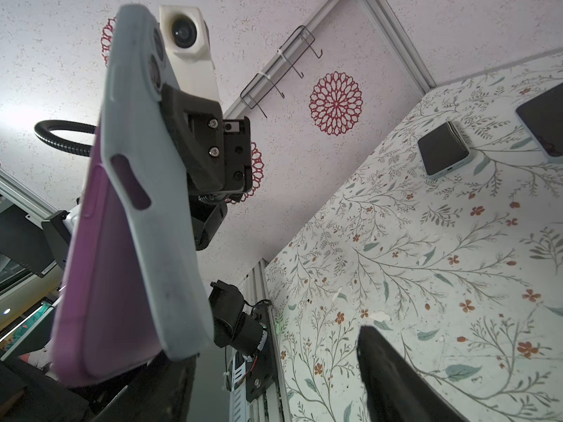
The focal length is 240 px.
Could you estimate how far the spot at pixel [277, 318] is from the camera?
a. 0.519 m
b. 1.021 m
a
camera distance: the purple phone at [101, 263] less than the spot at pixel [420, 61]?
a. Yes
b. No
a
So how far away from us is the grey case at [166, 256] in this picture?
a. 0.070 m
b. 0.048 m
a
how far away is the spot at pixel [545, 184] from the camera in this shot
a. 0.290 m
b. 0.482 m
a
0.03 m: is the spot at pixel [164, 343] farther than that from the camera?
a. No
b. Yes
b
Compute the depth of the spot at pixel [343, 27] in camera coordinates.
a. 0.670 m
b. 0.312 m
c. 1.437 m
a
Which is at less depth: the spot at pixel [234, 51] or the spot at pixel [484, 299]?
a. the spot at pixel [234, 51]
b. the spot at pixel [484, 299]
b
